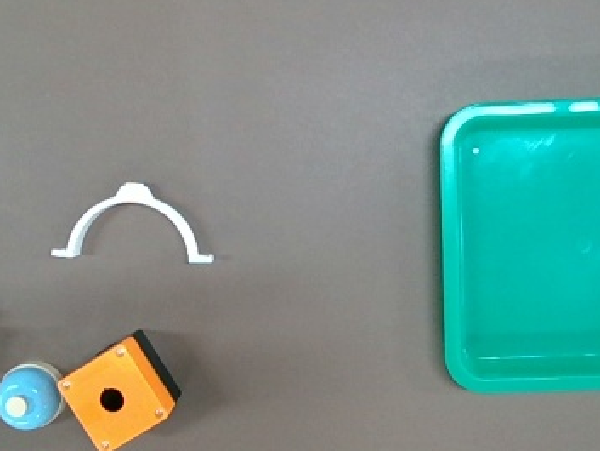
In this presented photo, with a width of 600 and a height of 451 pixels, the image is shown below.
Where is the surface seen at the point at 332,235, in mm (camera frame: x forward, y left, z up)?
(624, -31, -10)

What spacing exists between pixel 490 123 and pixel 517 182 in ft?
0.205

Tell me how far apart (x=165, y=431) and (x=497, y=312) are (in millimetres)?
342

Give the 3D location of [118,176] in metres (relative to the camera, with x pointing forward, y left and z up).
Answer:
(0.627, 0.173, 0.047)

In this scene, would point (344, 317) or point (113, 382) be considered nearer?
point (113, 382)

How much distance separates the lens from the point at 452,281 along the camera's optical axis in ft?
1.978

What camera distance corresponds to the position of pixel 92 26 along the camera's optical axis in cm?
61.8

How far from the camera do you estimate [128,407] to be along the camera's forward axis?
575mm

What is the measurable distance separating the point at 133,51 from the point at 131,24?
2.5 cm

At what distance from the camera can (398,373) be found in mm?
630

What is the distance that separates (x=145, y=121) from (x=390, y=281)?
27.6cm

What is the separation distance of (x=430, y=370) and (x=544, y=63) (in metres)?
0.305

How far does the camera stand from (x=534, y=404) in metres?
0.628

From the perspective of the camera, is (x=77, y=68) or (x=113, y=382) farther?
(x=77, y=68)

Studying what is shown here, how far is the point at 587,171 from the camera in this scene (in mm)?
611

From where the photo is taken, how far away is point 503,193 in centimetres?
61.5

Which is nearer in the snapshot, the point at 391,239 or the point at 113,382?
the point at 113,382

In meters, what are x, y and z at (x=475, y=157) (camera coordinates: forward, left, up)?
(0.614, -0.163, 0.063)

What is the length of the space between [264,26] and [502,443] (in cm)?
45.7

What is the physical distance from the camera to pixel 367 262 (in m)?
0.624

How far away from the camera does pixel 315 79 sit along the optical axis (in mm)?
614
